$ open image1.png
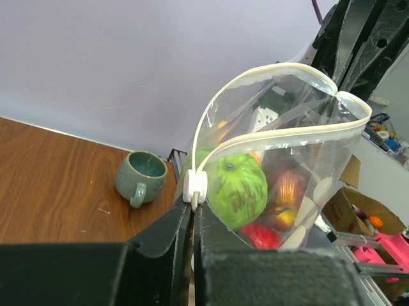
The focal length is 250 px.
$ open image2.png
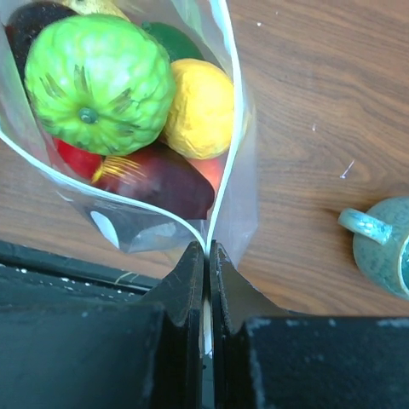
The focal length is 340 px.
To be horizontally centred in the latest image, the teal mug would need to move left.
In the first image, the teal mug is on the left.
